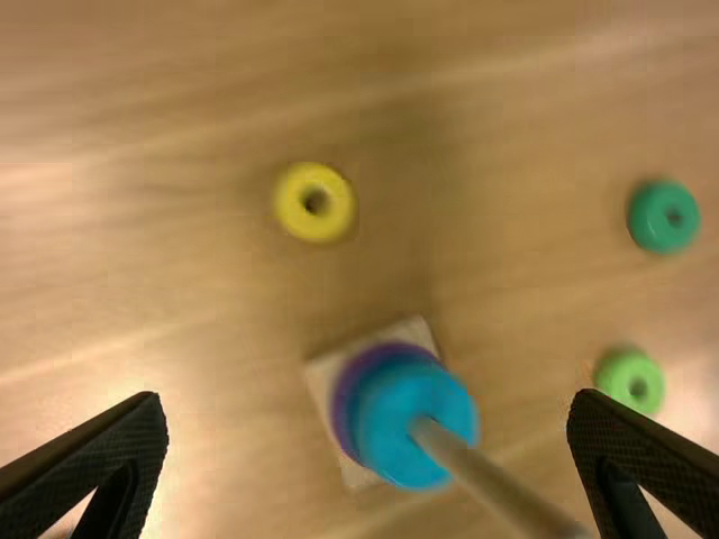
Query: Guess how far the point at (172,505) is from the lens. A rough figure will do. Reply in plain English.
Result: The point at (172,505) sits 0.26m from the camera.
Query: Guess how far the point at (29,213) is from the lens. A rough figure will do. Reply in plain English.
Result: The point at (29,213) sits 0.25m from the camera.
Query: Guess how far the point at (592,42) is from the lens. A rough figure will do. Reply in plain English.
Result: The point at (592,42) sits 0.35m from the camera.
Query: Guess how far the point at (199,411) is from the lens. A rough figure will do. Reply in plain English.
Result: The point at (199,411) sits 0.27m from the camera.
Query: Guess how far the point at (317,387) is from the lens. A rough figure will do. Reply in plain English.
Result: The point at (317,387) sits 0.27m from the camera.
